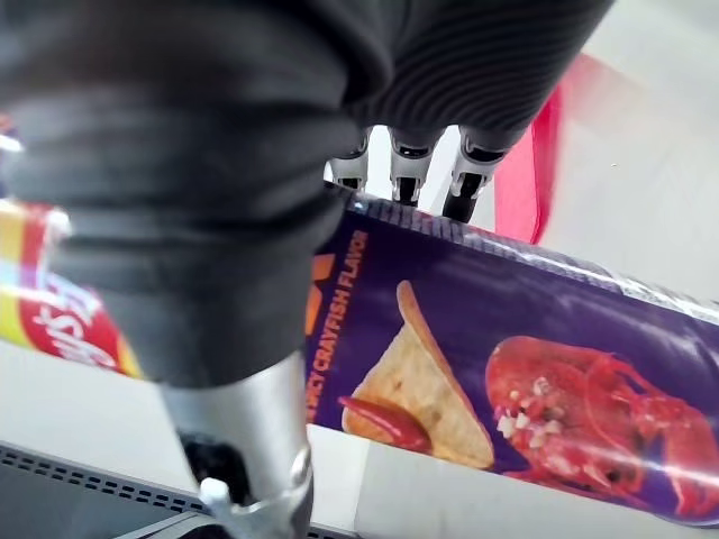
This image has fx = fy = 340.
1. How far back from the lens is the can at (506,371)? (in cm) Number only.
7.3
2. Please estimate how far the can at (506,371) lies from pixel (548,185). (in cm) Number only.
21.7
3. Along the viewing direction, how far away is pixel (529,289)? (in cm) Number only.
8.0
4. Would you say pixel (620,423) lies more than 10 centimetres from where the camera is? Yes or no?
No
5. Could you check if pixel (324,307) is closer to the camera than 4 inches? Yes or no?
Yes
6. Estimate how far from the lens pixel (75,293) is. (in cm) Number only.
6.5
